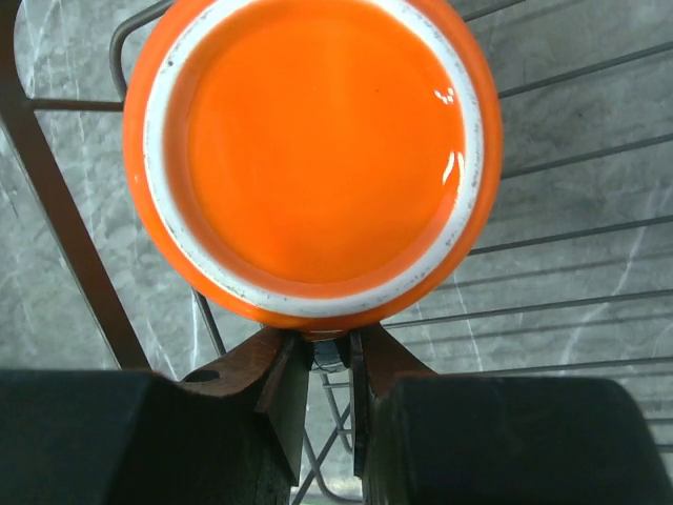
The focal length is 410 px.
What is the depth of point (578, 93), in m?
0.169
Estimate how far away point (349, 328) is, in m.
0.102
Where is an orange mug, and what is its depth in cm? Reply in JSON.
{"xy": [310, 158], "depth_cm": 9.0}
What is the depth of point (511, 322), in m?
0.208
